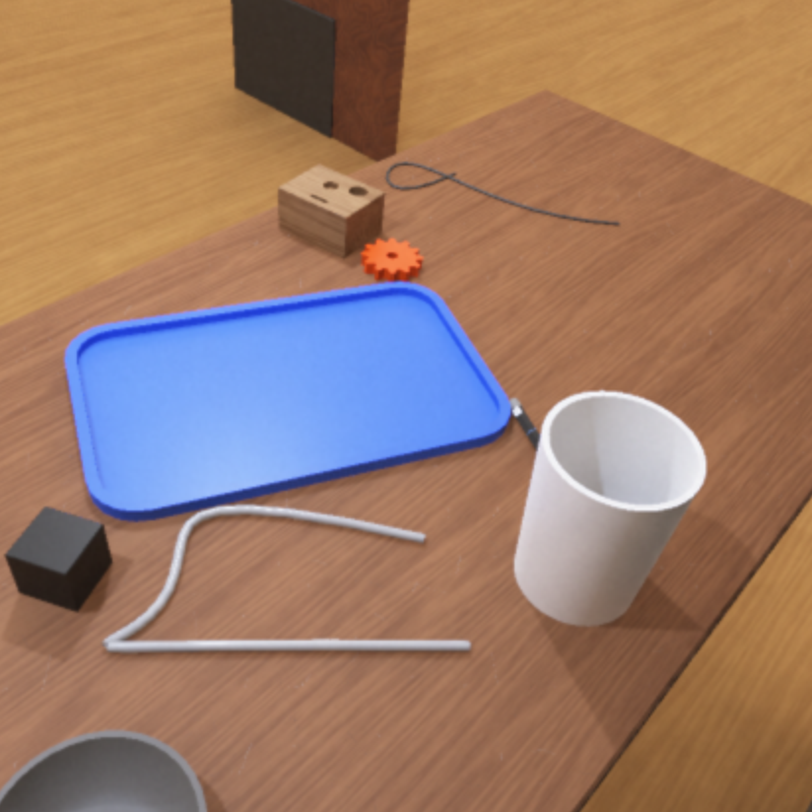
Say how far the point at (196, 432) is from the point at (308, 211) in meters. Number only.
0.25
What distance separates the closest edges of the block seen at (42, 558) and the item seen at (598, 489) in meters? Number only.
0.23
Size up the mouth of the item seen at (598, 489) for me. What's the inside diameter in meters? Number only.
0.08
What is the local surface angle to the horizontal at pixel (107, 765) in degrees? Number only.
51
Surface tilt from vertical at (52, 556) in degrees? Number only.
89
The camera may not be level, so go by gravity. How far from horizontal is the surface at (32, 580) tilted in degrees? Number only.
90
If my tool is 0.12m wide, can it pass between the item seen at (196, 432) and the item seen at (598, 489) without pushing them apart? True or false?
false
